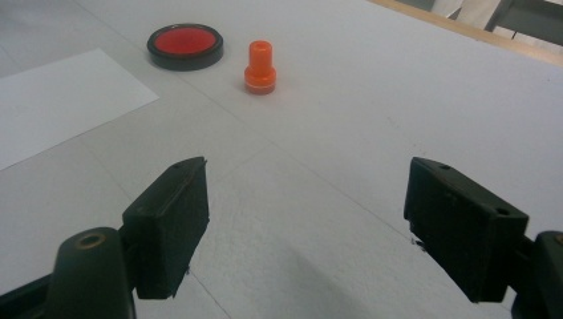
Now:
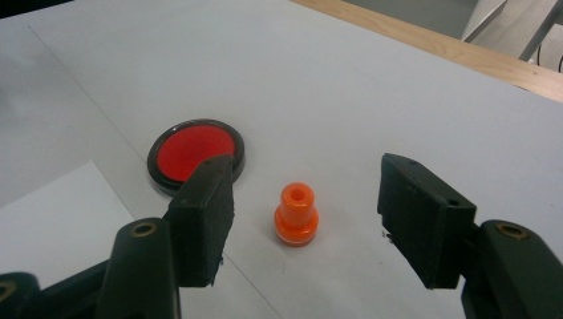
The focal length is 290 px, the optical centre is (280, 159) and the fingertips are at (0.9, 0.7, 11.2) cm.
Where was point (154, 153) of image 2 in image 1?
[154, 38]
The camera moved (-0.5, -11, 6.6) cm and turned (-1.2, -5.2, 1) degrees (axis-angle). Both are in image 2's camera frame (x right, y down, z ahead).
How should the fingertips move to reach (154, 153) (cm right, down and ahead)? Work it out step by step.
Match in image 1: (154, 38)
Lens distortion: small
Without the rotation = (154, 38) rotated by (1.2, 5.2, -1) degrees = (181, 37)
Shift in y = 37 - 153 = -116 px
Pixels from centre = 37 - 159 = -122 px
Depth = (focal length × move down - pixels from centre × move ahead) / shift = (290 × (-11) - (-122) × 6.6) / (-116) = (-3190 - (-805.2)) / (-116) = -2384.8 / (-116) = 20.6 cm
Right of the camera = (x - centre x) × depth / focal length = (154 - 280) × 20.6 / 290 = -9.0 cm
Down from the camera = (y - centre y) × depth / focal length = (153 - 159) × 20.6 / 290 = -0.4 cm
From the fingertips = (right, down, depth) - fingertips = (-9.0, -0.4, 20.6) - (0.9, 0.7, 11.2) = (-9.9, -1.1, 9.4) cm
Is that point where the fingertips would close? no
